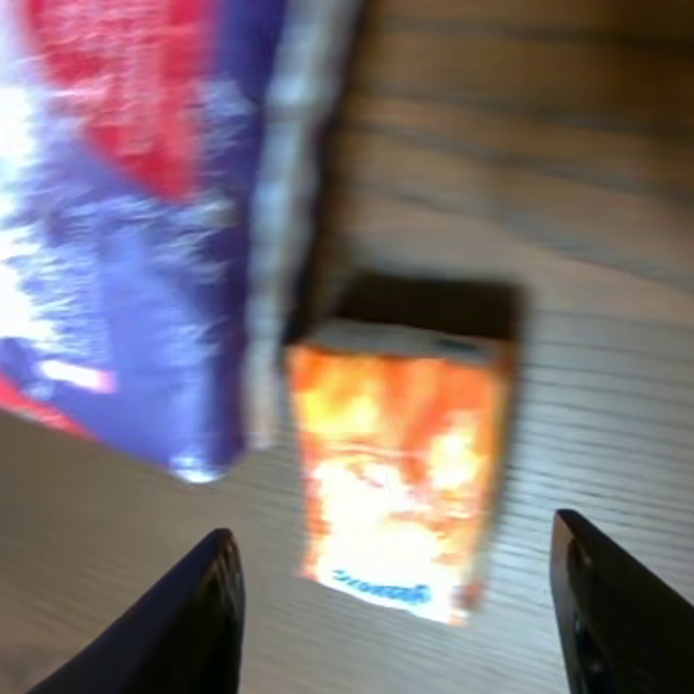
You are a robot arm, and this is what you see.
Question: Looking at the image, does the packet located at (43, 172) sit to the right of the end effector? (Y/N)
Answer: N.

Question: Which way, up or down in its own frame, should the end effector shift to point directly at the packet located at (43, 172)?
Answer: It's up.

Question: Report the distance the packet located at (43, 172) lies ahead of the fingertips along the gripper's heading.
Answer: 4.5 cm ahead.

